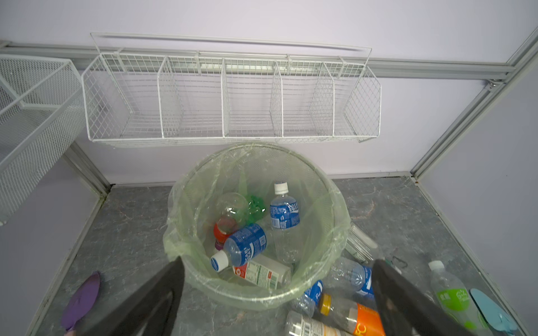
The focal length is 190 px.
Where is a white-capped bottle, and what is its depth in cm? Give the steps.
Position in the image: (286, 235)
Edges: (280, 183), (291, 263)
Apparent size = sqrt((291 - 280)^2 + (263 - 183)^2) = 81 px
Physical size ≈ 17.0 cm
Depth = focal length * physical size / apparent size = 190 * 17.0 / 81 = 39.9 cm
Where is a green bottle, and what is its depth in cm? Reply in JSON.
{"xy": [452, 295], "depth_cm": 45.7}
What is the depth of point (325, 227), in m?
0.331
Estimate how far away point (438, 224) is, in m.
0.647
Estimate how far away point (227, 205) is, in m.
0.428
